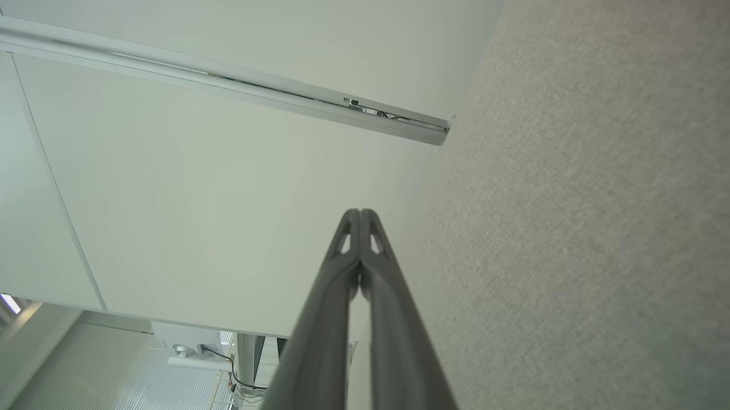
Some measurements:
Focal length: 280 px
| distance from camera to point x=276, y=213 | 810 mm. |
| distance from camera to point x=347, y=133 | 679 mm. |
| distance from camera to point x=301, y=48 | 586 mm. |
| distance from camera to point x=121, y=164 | 722 mm. |
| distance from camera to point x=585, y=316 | 141 mm. |
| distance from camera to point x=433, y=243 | 335 mm. |
